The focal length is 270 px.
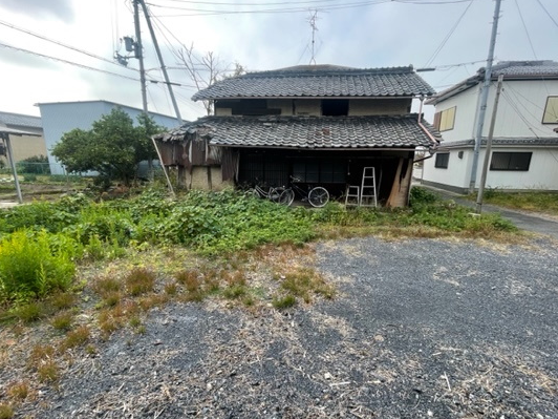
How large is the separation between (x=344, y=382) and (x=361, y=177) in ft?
26.0

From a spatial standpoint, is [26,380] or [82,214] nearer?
[26,380]

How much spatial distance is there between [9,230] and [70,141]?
809 cm

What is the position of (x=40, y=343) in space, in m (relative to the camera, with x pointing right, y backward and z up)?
(-2.28, -2.54, -1.29)

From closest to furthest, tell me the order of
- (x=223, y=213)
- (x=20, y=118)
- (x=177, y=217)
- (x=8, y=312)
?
(x=8, y=312) < (x=177, y=217) < (x=223, y=213) < (x=20, y=118)

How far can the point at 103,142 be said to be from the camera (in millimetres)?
11963

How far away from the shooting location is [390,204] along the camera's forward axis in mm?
8937

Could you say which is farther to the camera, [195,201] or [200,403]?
[195,201]

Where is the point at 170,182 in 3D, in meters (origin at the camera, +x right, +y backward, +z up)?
(-4.17, -10.48, 1.02)

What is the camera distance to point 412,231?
21.2 feet

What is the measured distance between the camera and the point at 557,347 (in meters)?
2.54

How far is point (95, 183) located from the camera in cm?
1250

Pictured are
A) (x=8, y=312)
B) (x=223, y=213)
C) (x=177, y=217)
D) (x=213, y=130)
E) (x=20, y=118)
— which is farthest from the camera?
(x=20, y=118)

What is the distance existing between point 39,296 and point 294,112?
972 centimetres

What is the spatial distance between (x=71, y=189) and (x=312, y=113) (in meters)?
12.7

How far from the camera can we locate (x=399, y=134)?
8.60m

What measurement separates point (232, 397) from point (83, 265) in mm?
3635

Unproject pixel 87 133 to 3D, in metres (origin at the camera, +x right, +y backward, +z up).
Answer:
(-8.48, -12.25, 3.31)

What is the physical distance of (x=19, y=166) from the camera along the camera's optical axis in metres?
20.4

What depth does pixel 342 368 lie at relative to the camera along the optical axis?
225 centimetres

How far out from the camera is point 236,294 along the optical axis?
3465 mm

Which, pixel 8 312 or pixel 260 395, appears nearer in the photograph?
pixel 260 395

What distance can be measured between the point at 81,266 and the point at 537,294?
6.65 meters
